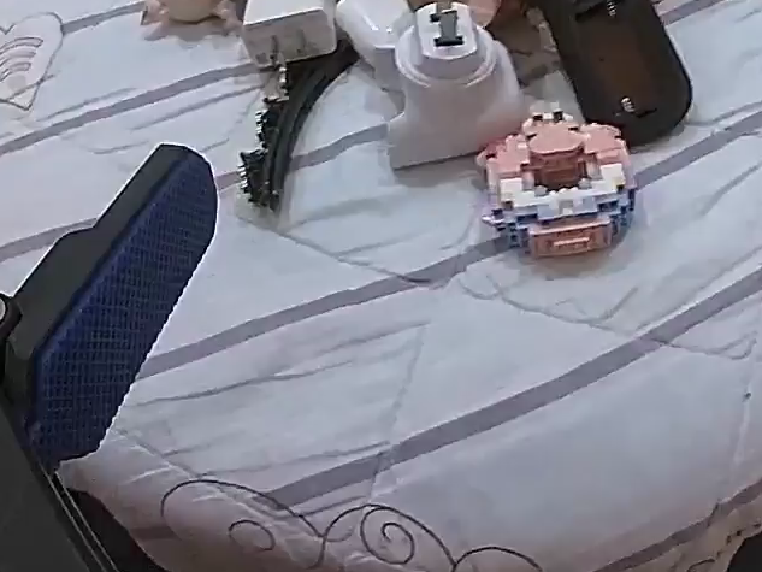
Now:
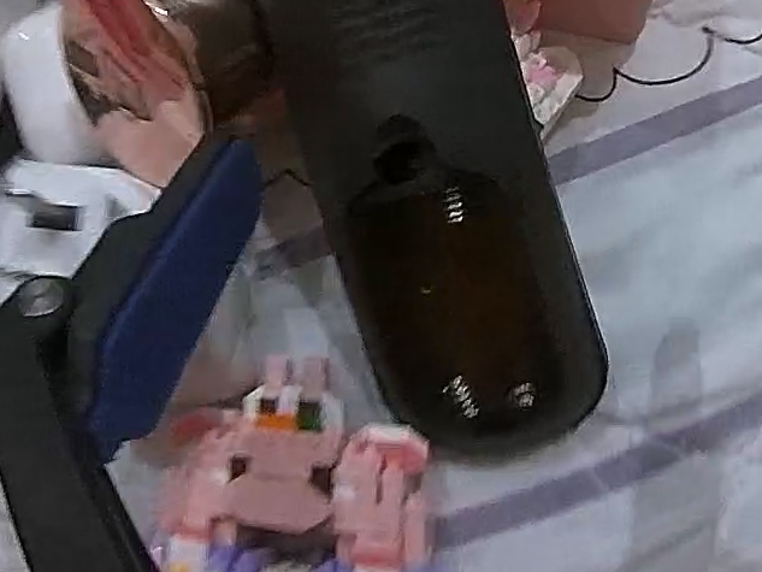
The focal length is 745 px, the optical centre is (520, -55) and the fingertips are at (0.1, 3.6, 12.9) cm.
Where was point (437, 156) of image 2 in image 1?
out of view
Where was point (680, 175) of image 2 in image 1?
[702, 25]
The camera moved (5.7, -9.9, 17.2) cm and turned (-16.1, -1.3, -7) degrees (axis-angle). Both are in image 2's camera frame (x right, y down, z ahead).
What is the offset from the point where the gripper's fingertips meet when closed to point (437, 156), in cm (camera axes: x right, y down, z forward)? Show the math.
Match in image 1: out of view, so can't triangulate
Depth ≈ 12.2 cm
Right of the camera ≈ -1.4 cm
Down from the camera ≈ 3.6 cm
From the fingertips = (right, down, depth) − fingertips = (-1.4, 3.6, 12.2) − (0.1, 3.6, 12.9) = (-1.5, 0.0, -0.7) cm
Would the fingertips close on that exact spot? yes
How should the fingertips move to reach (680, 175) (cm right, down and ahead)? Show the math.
Match in image 1: (702, 25)
Lens distortion: small
Corrected for the turn = (702, 25) rotated by (16.1, 1.3, 7) degrees = (723, -162)
Disparity in y = -162 − 175 = -337 px
Pixels from centre = -162 − (-55) = -107 px
Depth = (focal length × move down − pixels from centre × move ahead) ÷ disparity = (745 × (-9.9) − (-107) × 17.2) ÷ (-337) = (-7375.5 − (-1840.4)) ÷ (-337) = -5535.1 ÷ (-337) = 16.4 cm
Right of the camera ≈ 3.7 cm
Down from the camera ≈ 5.3 cm
From the fingertips = (right, down, depth) − fingertips = (3.7, 5.3, 16.4) − (0.1, 3.6, 12.9) = (3.6, 1.7, 3.5) cm
Would the fingertips close on that exact spot? no
